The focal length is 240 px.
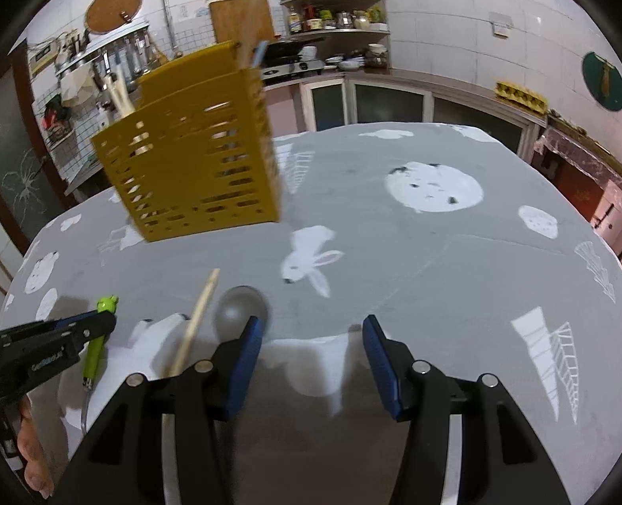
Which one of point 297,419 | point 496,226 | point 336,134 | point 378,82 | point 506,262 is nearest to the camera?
point 297,419

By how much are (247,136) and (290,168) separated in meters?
0.113

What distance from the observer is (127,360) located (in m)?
0.126

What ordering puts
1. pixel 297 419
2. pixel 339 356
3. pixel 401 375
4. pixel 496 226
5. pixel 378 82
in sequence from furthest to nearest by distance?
1. pixel 378 82
2. pixel 496 226
3. pixel 339 356
4. pixel 297 419
5. pixel 401 375

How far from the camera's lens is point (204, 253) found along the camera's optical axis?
0.631 ft

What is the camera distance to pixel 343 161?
264 millimetres

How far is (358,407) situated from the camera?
0.103 m

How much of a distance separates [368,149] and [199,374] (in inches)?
11.42

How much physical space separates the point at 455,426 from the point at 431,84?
121.2 centimetres

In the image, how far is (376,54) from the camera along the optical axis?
4.131ft

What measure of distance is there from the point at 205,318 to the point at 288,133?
1.287 m

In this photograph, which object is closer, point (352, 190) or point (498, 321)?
point (498, 321)

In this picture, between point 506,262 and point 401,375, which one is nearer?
point 401,375

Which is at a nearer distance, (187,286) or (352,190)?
(187,286)

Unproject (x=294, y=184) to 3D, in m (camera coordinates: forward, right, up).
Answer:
(0.243, -0.017, 0.070)

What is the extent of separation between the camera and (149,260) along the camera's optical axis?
19.7 cm

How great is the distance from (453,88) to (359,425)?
1.183 m

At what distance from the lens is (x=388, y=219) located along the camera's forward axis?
0.629 ft

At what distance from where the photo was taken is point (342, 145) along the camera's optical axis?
0.291m

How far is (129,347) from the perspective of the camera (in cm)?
13.4

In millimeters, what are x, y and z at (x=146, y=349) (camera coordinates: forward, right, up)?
(133, -116, -68)

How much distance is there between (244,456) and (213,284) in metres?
0.119

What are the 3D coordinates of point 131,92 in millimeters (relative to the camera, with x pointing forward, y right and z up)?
(838, -978, 885)
